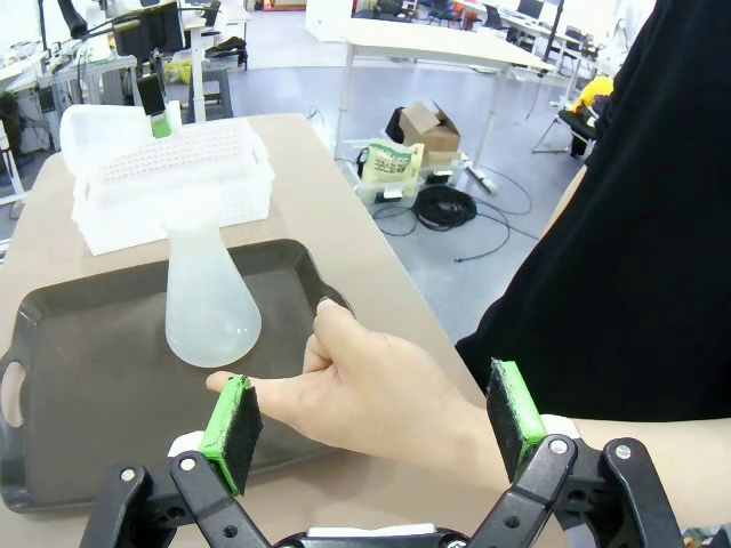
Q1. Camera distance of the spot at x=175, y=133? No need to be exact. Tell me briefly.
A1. The depth is 0.48 m.

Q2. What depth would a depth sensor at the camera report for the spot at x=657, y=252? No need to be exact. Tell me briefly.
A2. Maybe 0.27 m.

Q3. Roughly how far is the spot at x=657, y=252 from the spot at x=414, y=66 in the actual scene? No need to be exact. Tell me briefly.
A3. About 5.04 m.

